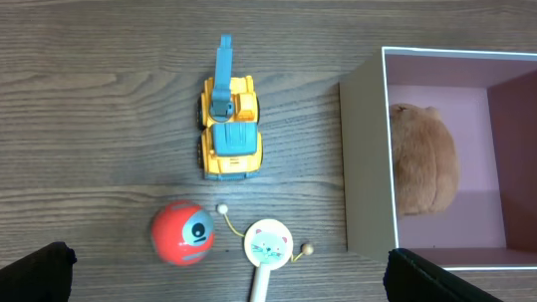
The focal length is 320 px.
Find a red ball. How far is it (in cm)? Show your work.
Pixel: (183, 222)
Edge pixels: (182, 200), (182, 265)
Apparent size = 265 - 200 = 65 px
True size ≈ 5.6 cm
Distance = focal length × true size / apparent size = 320 × 5.6 / 65 = 27.6 cm
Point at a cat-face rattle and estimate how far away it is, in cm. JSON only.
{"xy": [267, 237], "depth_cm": 33.1}
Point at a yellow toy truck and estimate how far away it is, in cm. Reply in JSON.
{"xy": [227, 114], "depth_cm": 28.7}
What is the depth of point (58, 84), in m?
0.345
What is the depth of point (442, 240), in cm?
35.6
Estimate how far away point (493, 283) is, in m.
0.356
